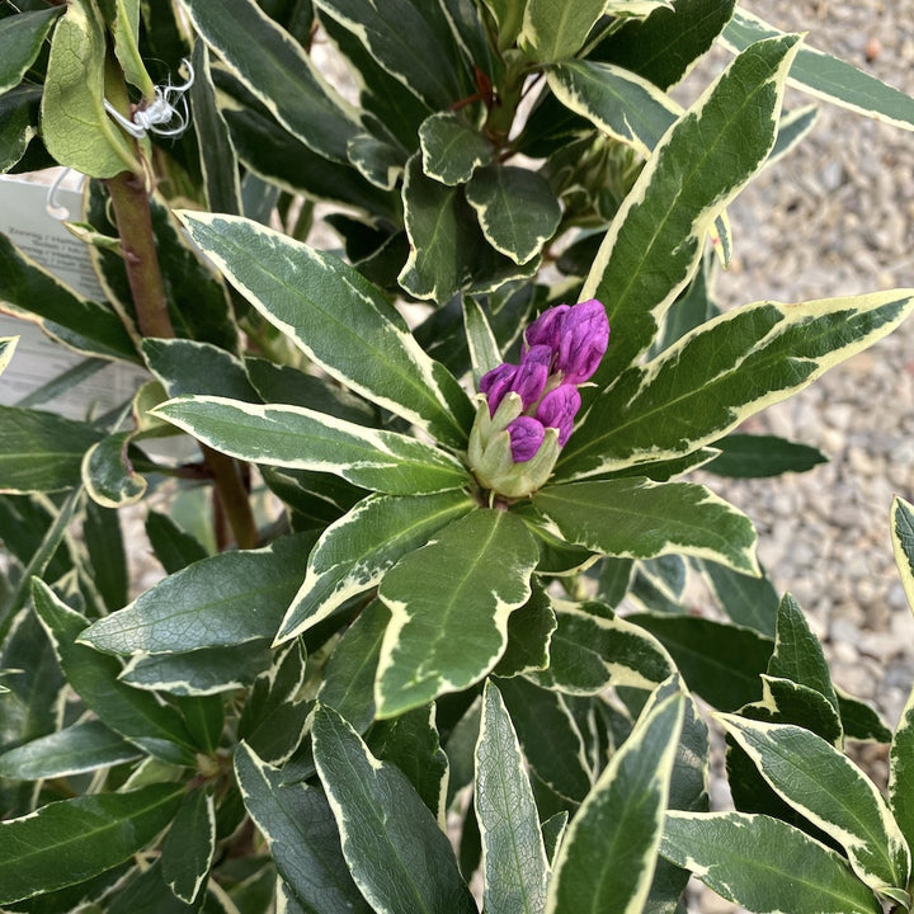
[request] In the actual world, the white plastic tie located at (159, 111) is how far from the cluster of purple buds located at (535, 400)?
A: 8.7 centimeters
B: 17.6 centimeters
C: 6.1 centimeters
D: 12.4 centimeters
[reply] D
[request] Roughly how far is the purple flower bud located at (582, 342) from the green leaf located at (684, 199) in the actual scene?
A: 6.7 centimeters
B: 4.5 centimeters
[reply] B
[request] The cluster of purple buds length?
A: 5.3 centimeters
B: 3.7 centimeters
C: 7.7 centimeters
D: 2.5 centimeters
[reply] A
